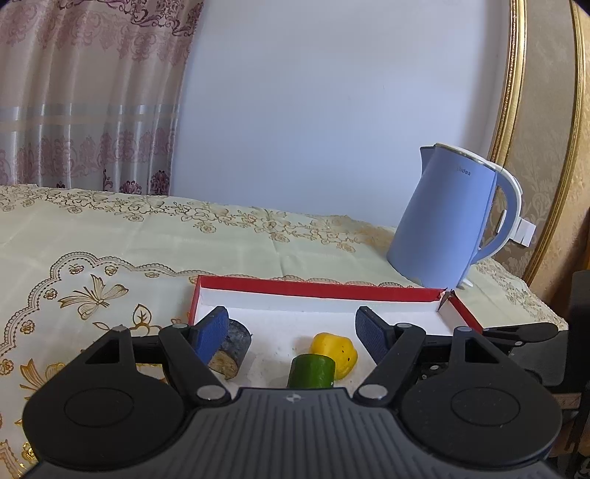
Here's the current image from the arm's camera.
how about the spot at (491, 123), is it farther than 400 millimeters from the camera
Answer yes or no.
Yes.
Which of the spot at (387, 369) and the spot at (430, 255) is at the greater distance from the camera?
spot at (430, 255)
I want to know how far the spot at (400, 153) is from the camera. Answer in millimeters. Number only.
909
